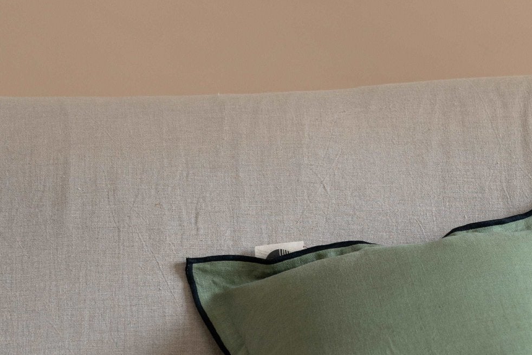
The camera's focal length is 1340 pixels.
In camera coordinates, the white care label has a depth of 1.5 m.
